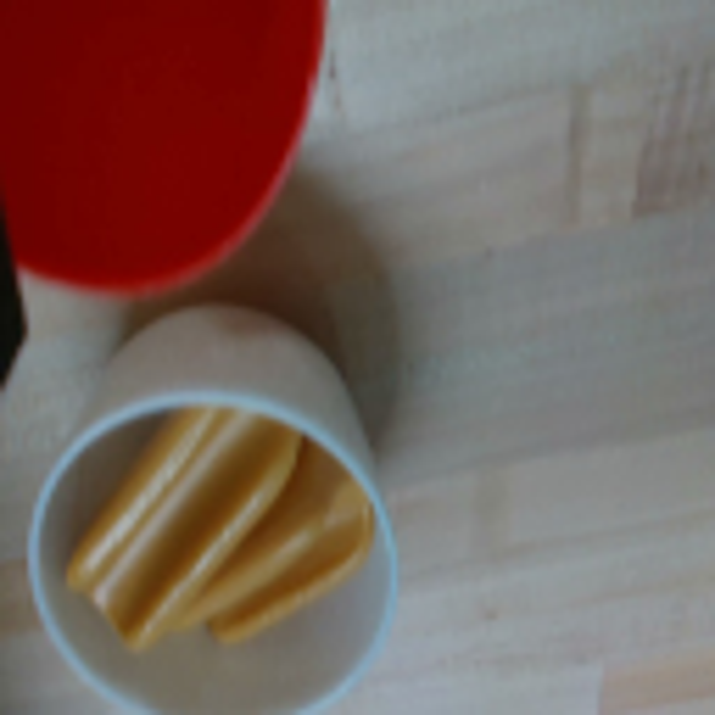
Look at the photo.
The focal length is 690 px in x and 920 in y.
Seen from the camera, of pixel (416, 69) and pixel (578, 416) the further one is pixel (578, 416).
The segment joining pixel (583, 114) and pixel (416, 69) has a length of 4.9 centimeters.
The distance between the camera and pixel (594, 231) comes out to 21.2 centimeters.
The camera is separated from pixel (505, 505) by 27.1 centimeters.
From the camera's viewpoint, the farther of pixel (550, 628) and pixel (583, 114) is pixel (550, 628).
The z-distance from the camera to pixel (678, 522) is 28.1 centimeters.
